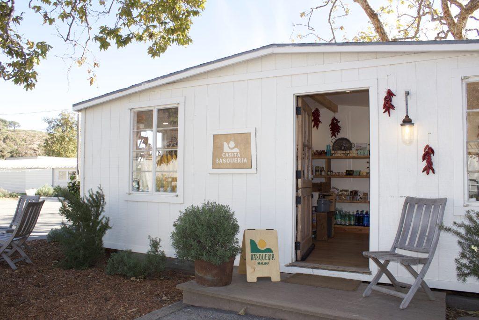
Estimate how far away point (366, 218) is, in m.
8.109
